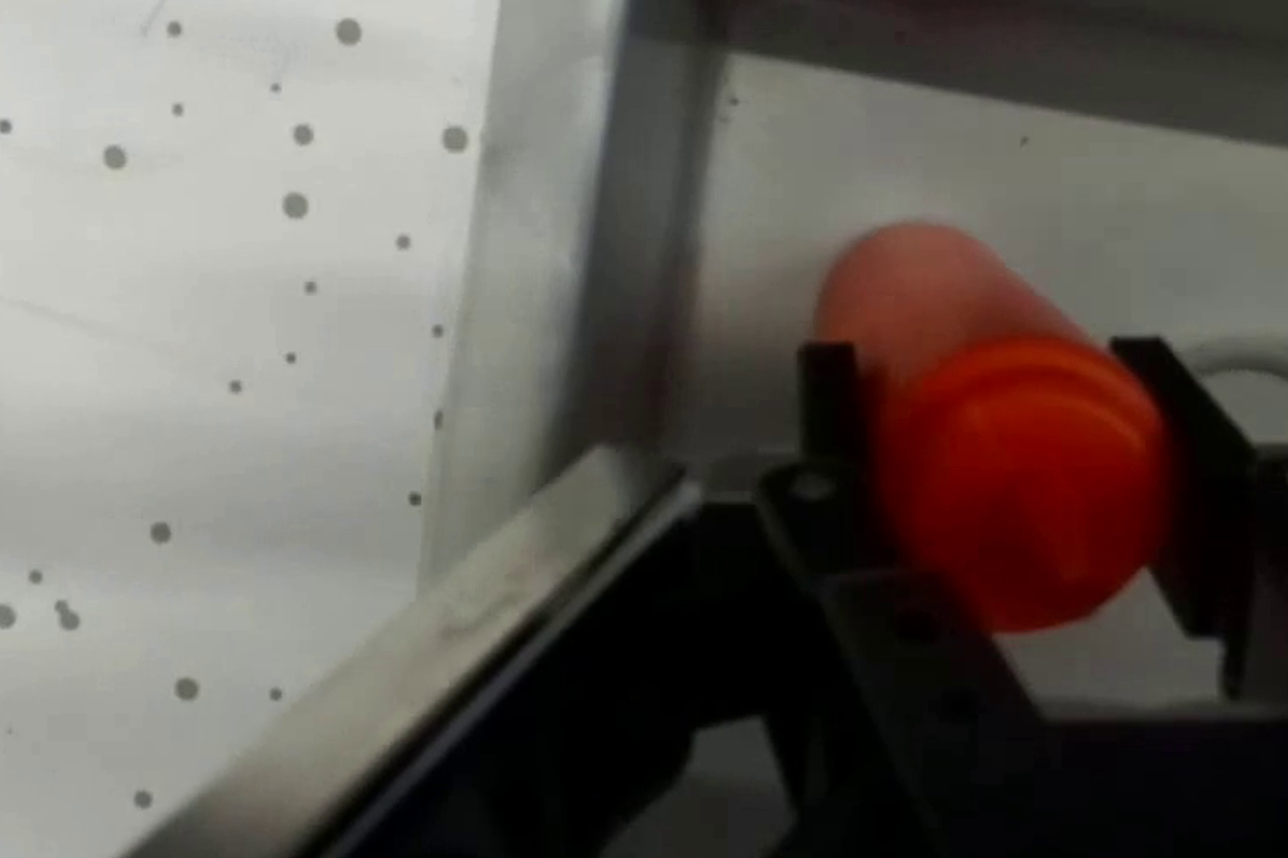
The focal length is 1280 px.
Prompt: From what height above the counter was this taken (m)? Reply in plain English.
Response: The lens's height over the counter is 0.152 m.

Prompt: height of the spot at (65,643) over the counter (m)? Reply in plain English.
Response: Relative to the counter, the height of the spot at (65,643) is 0.000 m.

